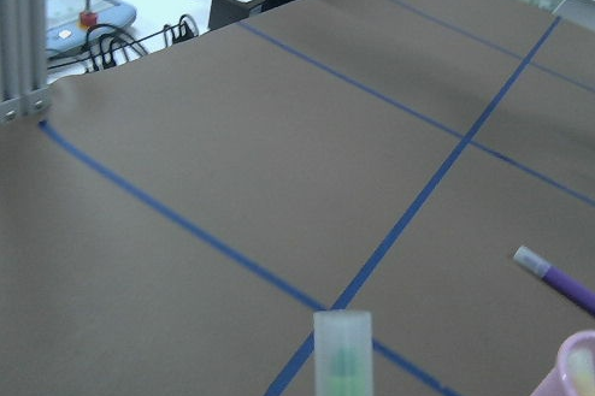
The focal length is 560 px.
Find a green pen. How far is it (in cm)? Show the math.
Pixel: (343, 332)
Opposite edges: (315, 395), (372, 393)
Span in the image = √((372 - 315)² + (395 - 393)²) = 57 px
Real span ≈ 1.6 cm
Distance = focal length · real span / span in the image = 560 · 1.6 / 57 = 15.7 cm
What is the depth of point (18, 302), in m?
0.397
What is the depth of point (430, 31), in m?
0.976
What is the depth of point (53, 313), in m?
0.397
